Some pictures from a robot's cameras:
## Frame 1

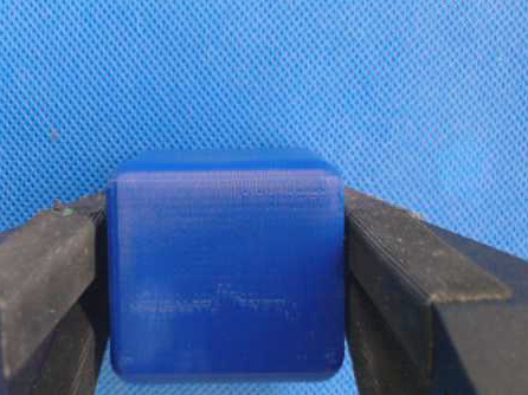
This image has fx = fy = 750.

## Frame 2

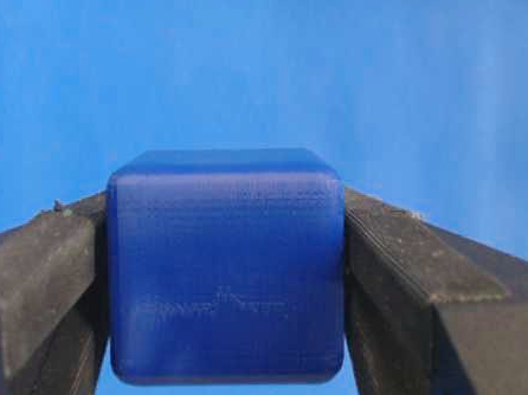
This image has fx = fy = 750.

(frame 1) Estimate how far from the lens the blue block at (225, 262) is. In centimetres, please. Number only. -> 13.2
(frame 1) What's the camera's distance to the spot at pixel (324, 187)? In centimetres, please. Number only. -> 13.2
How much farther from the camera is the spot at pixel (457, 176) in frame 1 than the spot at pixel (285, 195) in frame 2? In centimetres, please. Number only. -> 5.0
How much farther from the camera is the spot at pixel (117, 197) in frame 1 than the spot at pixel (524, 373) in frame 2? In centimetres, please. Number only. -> 3.9
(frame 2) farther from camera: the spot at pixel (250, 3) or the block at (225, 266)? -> spot at pixel (250, 3)
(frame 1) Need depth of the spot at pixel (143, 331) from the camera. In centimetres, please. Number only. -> 13.1
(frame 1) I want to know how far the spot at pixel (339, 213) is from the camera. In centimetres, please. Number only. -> 13.3
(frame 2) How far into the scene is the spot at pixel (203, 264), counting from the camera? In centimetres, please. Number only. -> 12.9
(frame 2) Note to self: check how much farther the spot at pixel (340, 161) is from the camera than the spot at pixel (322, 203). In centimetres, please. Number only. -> 22.7
